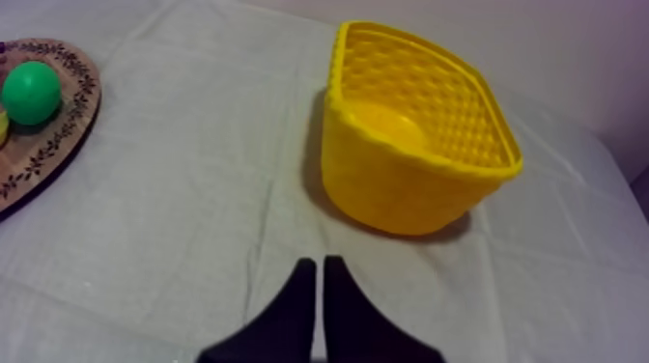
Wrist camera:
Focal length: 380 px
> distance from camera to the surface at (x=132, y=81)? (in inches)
15.1
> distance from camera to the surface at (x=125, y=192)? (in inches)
11.5
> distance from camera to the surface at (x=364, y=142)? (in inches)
10.3
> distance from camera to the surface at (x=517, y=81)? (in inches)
26.8
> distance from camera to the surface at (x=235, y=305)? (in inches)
10.3
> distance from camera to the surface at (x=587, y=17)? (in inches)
22.4
